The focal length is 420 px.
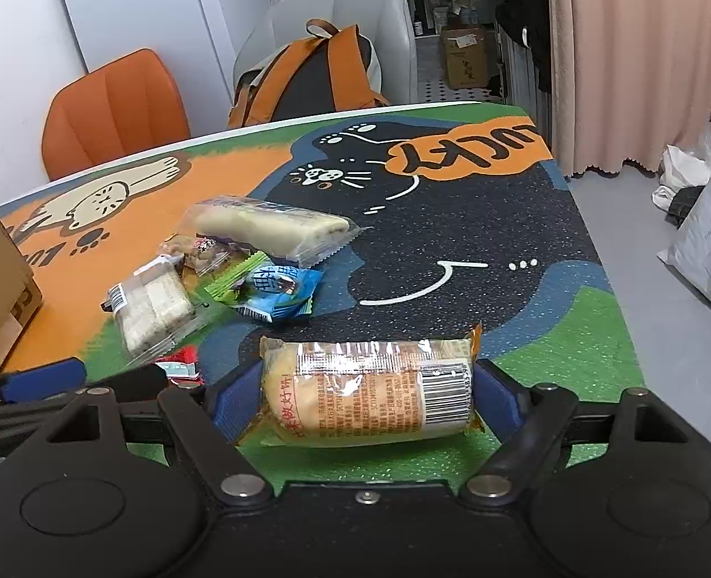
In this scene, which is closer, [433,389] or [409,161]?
[433,389]

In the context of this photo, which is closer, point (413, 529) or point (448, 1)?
point (413, 529)

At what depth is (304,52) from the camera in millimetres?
761

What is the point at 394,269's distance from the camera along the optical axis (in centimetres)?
25.3

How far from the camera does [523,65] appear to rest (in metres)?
1.430

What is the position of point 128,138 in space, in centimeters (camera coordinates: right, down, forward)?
(-67.0, -43.1, 104.8)

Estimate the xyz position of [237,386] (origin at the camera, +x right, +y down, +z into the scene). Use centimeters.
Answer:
(-3.3, 2.8, 11.3)

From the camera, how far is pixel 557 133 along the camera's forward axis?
144.1 centimetres

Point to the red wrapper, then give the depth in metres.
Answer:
(178, 363), 0.217 metres

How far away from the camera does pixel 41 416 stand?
10.8 centimetres

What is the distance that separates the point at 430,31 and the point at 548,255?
3.129 metres

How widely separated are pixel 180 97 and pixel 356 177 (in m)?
0.902

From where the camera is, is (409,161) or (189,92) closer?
(409,161)

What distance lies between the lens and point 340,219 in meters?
0.270

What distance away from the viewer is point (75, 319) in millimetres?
285

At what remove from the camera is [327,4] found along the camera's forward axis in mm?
802

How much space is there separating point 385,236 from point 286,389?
173mm

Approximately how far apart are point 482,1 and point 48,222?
314.2 cm
